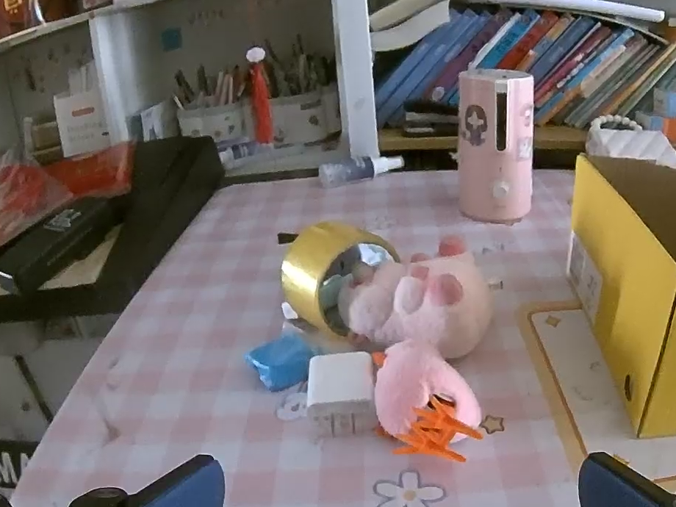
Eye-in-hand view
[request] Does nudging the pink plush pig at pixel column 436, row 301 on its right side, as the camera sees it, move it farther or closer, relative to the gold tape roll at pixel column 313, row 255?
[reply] Closer
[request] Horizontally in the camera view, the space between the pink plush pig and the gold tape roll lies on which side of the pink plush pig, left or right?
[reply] Left
